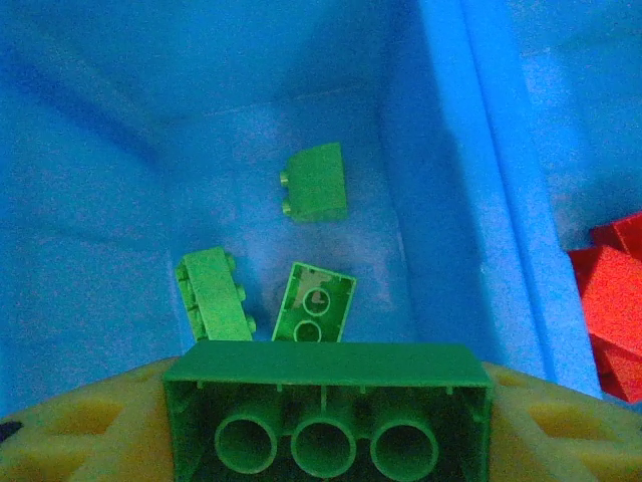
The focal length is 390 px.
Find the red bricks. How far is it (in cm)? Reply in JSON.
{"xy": [611, 301], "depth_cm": 13.9}
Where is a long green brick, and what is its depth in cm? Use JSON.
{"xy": [326, 412], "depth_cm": 7.7}
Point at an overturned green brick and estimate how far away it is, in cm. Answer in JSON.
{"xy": [313, 302], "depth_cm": 19.4}
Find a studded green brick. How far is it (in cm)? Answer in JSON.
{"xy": [213, 293], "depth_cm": 17.6}
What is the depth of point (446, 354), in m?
0.081
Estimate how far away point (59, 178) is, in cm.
14.1
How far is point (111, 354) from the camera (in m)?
0.152
